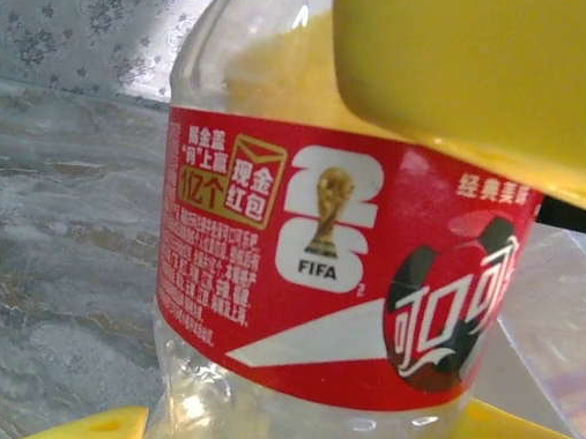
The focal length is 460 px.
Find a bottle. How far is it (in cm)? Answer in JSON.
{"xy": [339, 258], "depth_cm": 5.5}
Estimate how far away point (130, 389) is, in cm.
39.0
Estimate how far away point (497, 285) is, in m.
0.060
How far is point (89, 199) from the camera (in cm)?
47.7
